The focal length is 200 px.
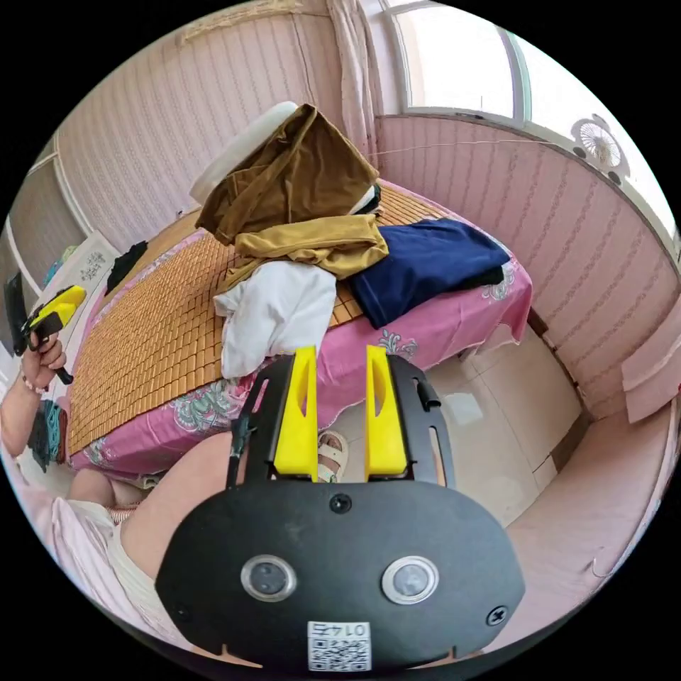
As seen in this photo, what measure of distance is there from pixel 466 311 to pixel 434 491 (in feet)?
1.36

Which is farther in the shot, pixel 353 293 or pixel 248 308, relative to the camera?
pixel 353 293

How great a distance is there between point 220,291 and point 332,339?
240mm

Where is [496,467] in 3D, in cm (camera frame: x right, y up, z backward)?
(67.2, -51.9, -61.7)

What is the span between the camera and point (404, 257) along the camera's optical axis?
346mm

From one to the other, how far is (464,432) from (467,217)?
148.4 centimetres

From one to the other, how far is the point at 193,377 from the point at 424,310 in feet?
1.54

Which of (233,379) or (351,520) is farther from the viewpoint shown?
(233,379)

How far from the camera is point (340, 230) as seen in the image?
1.111 ft

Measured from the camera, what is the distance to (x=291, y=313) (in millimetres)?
302

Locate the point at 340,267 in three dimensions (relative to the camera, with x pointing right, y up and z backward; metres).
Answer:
(-0.004, 0.140, -0.330)

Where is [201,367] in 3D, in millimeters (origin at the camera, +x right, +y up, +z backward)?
(-281, -37, -341)

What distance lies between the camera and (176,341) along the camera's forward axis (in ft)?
1.28

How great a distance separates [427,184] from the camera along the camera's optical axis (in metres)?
1.29

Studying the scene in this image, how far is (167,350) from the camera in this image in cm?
38.1

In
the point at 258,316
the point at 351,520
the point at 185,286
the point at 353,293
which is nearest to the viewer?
the point at 351,520

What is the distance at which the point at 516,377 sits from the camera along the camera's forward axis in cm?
80.2

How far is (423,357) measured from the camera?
1.348 feet

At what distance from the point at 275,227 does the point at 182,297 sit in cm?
40.2

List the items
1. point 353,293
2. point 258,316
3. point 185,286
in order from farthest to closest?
point 185,286
point 353,293
point 258,316

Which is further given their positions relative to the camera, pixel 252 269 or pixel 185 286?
pixel 185 286

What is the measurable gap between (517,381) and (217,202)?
1.33 metres

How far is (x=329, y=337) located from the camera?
0.34 metres
